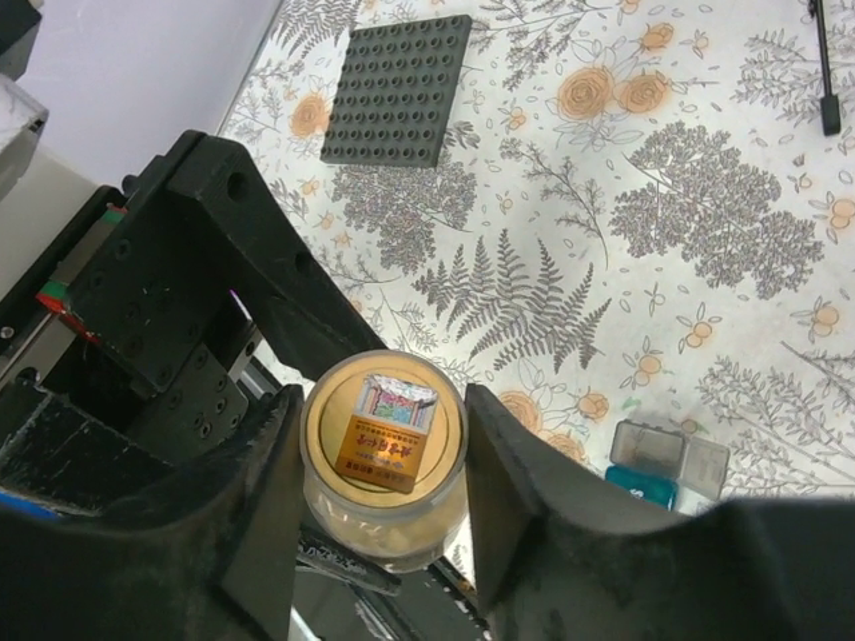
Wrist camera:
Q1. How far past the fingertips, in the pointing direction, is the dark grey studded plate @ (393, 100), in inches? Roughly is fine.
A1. 15 in

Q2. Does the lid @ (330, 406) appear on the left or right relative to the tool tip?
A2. left

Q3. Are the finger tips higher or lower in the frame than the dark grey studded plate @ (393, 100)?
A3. lower

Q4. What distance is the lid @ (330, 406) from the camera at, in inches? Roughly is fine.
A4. 5 in

